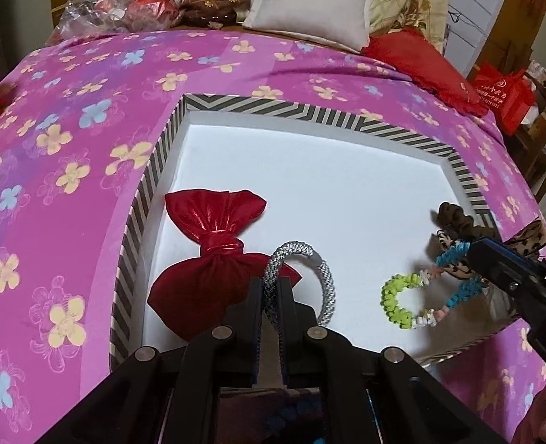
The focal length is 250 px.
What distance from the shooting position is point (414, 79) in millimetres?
479

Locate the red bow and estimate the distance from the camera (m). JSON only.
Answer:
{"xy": [210, 268], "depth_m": 0.131}

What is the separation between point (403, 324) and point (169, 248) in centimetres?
17.3

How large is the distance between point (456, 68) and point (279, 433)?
1.451m

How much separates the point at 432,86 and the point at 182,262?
692 mm

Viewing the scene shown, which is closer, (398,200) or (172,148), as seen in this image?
(172,148)

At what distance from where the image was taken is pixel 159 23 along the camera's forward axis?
1.485 feet

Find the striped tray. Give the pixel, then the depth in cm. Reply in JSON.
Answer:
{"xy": [311, 111], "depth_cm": 22.1}

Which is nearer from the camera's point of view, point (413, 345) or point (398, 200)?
point (413, 345)

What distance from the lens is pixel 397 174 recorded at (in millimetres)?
242

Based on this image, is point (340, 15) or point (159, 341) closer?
point (159, 341)

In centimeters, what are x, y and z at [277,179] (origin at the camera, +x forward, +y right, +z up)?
(20.4, 0.4, 3.5)

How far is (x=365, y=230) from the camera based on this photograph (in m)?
0.193

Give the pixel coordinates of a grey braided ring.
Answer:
(320, 268)

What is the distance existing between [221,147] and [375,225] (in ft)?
0.497

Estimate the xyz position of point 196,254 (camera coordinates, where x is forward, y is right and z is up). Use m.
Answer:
(0.157, -0.050, -0.021)

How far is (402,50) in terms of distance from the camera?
0.517 meters

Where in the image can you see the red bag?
(502,89)

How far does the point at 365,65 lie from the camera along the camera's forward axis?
1.250ft

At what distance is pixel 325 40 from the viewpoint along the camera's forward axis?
0.596m

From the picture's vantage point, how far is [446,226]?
0.206 m
